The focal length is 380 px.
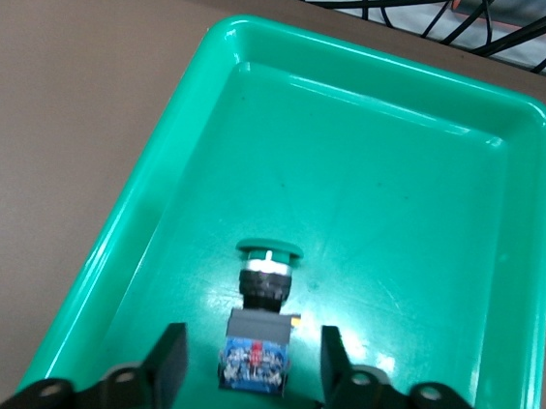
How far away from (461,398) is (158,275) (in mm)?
179

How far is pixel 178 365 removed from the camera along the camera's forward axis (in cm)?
14.9

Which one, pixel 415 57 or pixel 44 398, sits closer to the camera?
pixel 44 398

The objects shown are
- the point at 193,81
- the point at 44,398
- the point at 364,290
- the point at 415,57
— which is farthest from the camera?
the point at 415,57

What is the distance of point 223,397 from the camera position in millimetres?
209

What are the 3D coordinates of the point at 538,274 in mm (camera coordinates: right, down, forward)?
(155, 41, 213)

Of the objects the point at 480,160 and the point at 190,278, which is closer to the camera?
the point at 190,278

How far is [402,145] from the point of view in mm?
267

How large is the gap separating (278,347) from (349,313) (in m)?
0.06

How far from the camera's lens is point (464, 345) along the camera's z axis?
219mm

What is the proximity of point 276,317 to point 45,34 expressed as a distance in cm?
28.4

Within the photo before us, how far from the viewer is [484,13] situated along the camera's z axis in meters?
0.31

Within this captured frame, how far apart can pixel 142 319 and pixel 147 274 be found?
1.07 inches

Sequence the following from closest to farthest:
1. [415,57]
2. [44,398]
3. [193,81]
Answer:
1. [44,398]
2. [193,81]
3. [415,57]

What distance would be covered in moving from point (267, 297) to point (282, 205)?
0.07 metres

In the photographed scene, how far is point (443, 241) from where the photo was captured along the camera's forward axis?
24.2 centimetres

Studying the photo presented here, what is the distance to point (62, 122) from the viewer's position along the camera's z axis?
26.9 centimetres

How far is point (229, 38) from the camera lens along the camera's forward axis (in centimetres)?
27.1

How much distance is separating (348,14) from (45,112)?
0.25 m

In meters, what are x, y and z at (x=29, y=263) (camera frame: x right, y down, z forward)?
(-0.151, 0.037, 0.232)

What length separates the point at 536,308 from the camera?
20.5 centimetres

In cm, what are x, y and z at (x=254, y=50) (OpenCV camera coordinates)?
(-1.4, -11.5, 28.0)

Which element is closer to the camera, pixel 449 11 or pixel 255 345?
pixel 255 345
